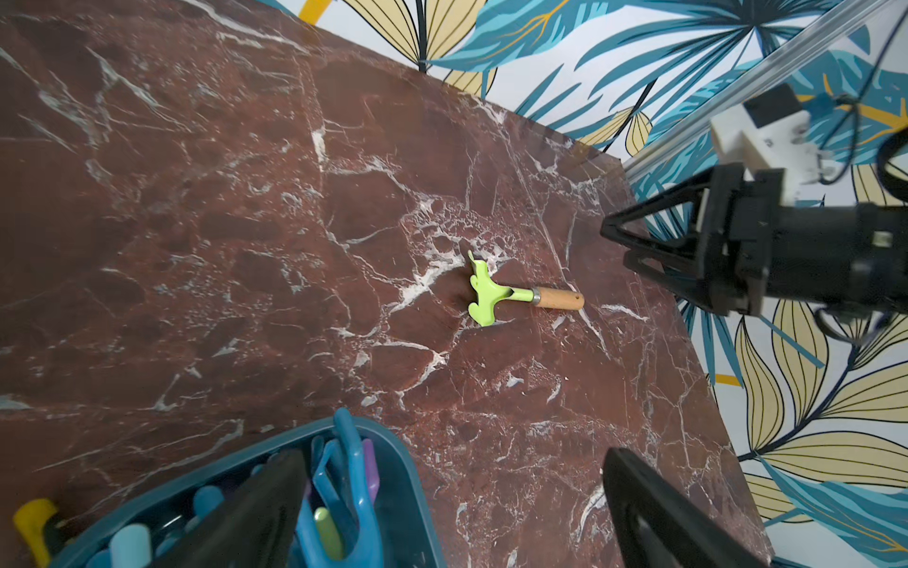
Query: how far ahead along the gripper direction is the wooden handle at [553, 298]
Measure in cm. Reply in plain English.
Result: Along the tool axis, the wooden handle at [553, 298] sits beyond the tool tip by 27.7 centimetres.
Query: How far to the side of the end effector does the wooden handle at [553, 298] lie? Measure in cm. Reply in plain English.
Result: The TCP must translate sideways to align with the wooden handle at [553, 298], by 12.3 centimetres right.
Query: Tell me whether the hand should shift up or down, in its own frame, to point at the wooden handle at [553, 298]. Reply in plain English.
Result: For pointing at the wooden handle at [553, 298], the required vertical shift in the gripper's frame is down.
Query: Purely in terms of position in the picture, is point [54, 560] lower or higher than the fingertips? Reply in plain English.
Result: In the picture, point [54, 560] appears lower than the fingertips.
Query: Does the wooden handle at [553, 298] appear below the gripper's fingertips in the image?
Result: No.
